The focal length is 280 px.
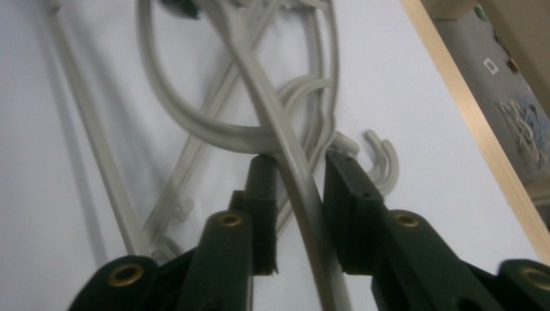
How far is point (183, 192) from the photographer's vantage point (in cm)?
20.7

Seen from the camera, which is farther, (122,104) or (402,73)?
(402,73)

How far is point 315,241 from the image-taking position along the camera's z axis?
87 millimetres

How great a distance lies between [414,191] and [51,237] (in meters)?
0.31

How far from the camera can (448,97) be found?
14.77 inches

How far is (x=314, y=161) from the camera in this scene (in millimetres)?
250

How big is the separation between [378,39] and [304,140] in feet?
0.65

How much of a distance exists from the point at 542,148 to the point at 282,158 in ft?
7.13

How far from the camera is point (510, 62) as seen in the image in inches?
72.23

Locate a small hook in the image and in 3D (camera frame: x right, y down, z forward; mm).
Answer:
(382, 158), at (111, 2, 287)

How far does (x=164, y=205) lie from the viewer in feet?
0.65

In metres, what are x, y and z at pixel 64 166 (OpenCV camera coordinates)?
(-0.138, 0.006, 0.183)

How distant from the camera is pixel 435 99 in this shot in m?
0.36

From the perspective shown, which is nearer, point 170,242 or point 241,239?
point 241,239

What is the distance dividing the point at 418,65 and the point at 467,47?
173.5 cm

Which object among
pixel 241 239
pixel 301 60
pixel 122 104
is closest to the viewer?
pixel 241 239

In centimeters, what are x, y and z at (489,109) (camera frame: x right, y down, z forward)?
(120.6, -26.4, 155.9)

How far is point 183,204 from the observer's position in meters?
0.20
